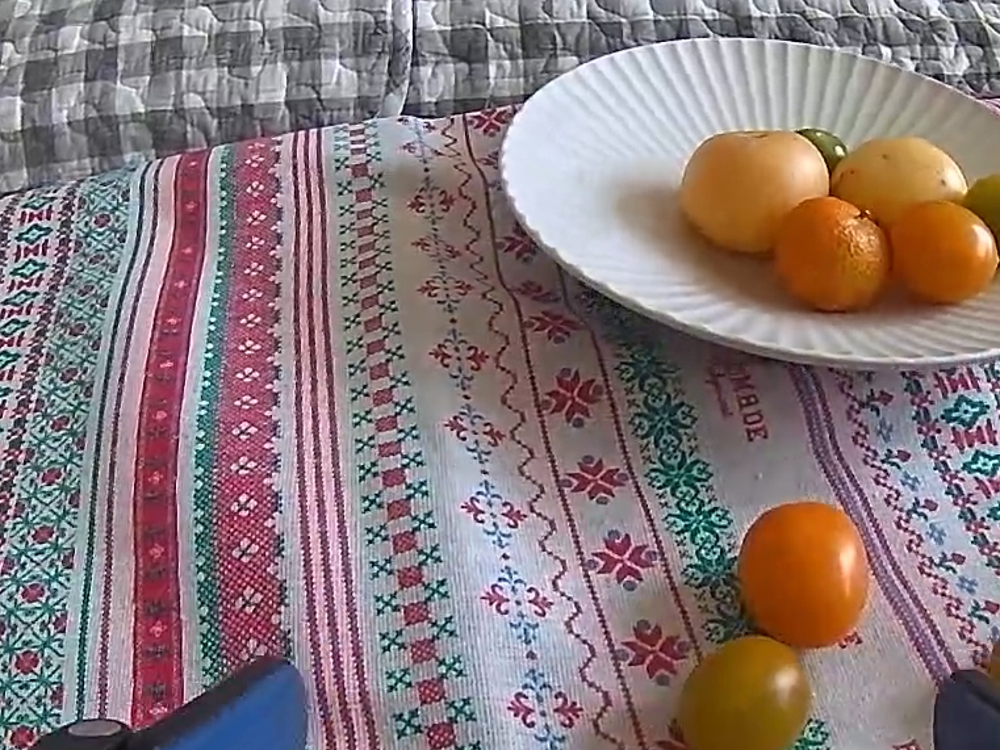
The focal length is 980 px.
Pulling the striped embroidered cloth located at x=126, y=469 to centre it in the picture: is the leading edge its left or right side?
Right.
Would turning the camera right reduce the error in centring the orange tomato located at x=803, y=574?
Yes.
